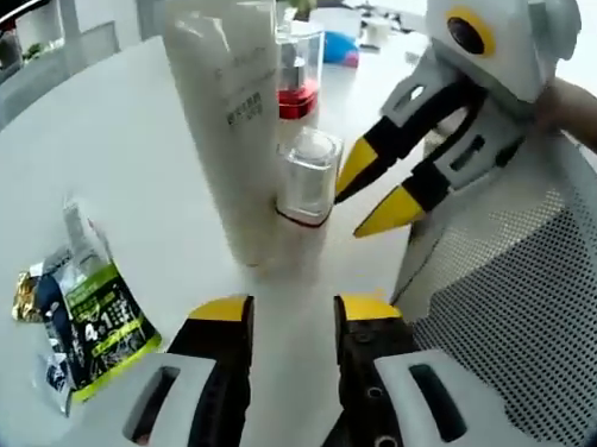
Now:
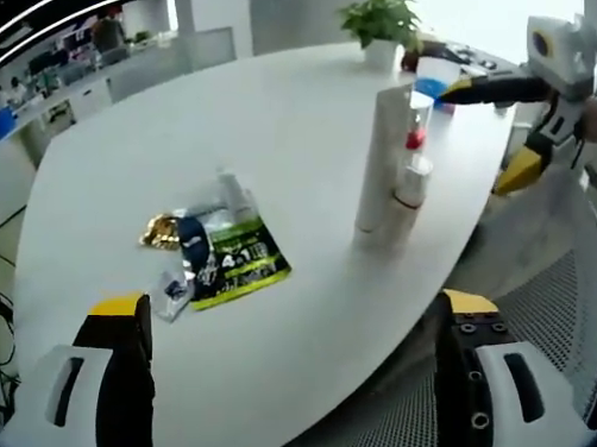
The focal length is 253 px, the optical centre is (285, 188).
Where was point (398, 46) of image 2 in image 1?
[288, 8]
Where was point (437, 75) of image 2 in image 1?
[332, 26]
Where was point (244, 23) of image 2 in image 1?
[130, 14]
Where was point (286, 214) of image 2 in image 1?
[145, 248]
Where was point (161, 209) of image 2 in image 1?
[23, 268]
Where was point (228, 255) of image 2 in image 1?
[89, 323]
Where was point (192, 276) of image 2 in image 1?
[63, 357]
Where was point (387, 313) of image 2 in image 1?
[313, 373]
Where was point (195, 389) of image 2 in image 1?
out of view
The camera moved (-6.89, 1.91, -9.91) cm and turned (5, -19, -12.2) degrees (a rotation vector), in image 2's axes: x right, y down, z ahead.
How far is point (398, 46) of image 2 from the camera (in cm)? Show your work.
Match in image 1: (288, 8)
Lens distortion: too large to triangulate
Estimated depth: about 83.8 cm
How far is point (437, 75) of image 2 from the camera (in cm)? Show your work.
Match in image 1: (332, 26)
Lens distortion: too large to triangulate
Estimated depth: about 56.0 cm
